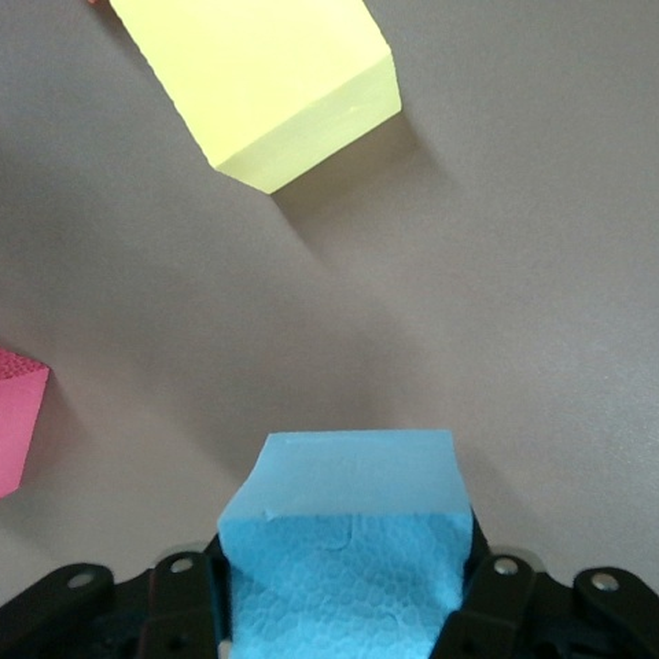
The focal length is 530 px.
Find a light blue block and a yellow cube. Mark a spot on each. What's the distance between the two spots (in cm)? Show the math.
Light blue block: at (345, 532), depth ≈ 11.6 cm
Yellow cube: at (273, 83), depth ≈ 15.0 cm
Difference in the image plane ≈ 11.7 cm
Depth difference = 15.0 − 11.6 = 3.4 cm
Total distance = √(difference in the image plane² + depth difference²) = √(11.7² + 3.4²) = 12.2 cm
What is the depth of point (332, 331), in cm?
21.9
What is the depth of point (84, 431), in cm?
23.3
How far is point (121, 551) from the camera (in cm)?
23.9
